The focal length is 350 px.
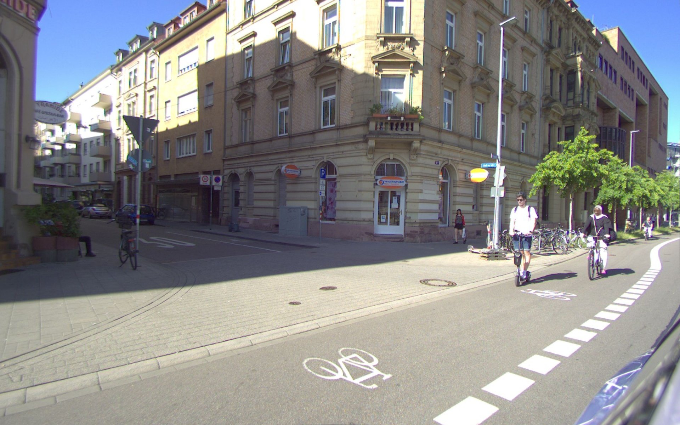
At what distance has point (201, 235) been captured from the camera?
1823 centimetres

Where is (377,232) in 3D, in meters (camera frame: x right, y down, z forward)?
(1.97, 1.05, 16.32)

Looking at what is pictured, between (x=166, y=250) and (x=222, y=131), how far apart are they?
44.6ft

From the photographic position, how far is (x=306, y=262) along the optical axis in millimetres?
9987

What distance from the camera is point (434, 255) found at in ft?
39.5

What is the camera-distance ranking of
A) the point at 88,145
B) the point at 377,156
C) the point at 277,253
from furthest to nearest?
the point at 88,145
the point at 377,156
the point at 277,253

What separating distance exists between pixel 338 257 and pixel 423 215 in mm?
6400

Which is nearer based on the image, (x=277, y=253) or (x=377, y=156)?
(x=277, y=253)

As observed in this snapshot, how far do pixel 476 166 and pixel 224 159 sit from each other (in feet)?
52.1

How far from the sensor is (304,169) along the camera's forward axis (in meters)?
18.6

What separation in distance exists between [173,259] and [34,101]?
516cm

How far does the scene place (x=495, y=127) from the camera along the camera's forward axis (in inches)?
799

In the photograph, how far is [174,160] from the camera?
1128 inches

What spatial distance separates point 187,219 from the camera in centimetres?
2718

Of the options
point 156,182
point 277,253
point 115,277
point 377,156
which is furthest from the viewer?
point 156,182

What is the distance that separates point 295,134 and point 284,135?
2.84ft

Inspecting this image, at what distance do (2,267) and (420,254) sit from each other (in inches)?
441

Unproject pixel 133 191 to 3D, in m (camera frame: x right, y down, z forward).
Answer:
(-19.47, -1.62, 33.91)

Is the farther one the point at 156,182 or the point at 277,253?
the point at 156,182

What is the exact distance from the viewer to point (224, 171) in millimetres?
23786

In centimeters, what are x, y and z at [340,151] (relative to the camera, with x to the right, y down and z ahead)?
(24, -264, 1691)

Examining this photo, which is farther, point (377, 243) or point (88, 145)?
point (88, 145)

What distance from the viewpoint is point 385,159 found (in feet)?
53.0
